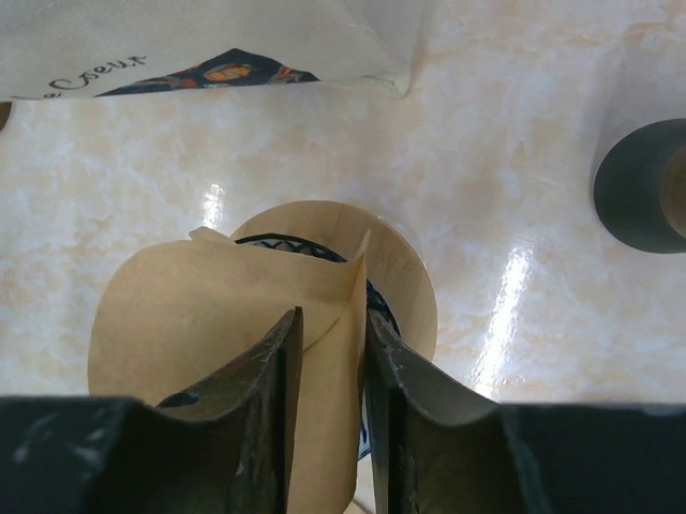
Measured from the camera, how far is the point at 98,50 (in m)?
0.166

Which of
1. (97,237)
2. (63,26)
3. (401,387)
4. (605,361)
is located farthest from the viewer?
(97,237)

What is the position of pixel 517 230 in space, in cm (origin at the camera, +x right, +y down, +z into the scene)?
(13.2, -2.3, 31.7)

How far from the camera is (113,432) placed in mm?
32

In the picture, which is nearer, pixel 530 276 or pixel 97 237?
pixel 530 276

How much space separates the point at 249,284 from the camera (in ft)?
0.471

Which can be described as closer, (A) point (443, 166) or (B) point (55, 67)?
(B) point (55, 67)

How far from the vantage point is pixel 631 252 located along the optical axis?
30.3cm

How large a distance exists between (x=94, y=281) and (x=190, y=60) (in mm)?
291

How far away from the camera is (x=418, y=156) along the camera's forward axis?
0.324 metres

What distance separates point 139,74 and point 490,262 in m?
0.262

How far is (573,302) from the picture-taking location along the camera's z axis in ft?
1.036

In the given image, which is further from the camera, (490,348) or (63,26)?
(490,348)

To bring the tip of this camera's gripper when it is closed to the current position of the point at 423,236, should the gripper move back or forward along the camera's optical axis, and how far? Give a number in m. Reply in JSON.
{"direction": "forward", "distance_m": 0.183}

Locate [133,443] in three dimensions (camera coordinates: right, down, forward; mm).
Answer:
(-17, 14, 33)

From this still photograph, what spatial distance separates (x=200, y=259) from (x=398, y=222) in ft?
0.700

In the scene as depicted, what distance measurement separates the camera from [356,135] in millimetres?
332

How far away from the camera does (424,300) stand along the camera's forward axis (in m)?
0.200

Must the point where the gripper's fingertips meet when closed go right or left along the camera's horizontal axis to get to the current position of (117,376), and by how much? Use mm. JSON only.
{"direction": "left", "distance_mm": 75}

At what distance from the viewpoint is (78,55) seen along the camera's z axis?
16.7 cm

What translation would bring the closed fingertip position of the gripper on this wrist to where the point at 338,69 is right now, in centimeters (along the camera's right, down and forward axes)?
(0.1, -14.5, 12.3)

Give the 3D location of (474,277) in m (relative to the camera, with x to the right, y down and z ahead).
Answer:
(0.103, 0.014, 0.329)

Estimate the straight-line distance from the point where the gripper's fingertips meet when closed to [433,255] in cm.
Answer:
20.0

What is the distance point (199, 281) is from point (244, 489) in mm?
93

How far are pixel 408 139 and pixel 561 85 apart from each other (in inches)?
4.44

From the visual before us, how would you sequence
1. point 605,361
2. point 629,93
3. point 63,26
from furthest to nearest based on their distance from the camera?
point 605,361
point 629,93
point 63,26

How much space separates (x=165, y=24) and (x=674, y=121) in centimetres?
30.1
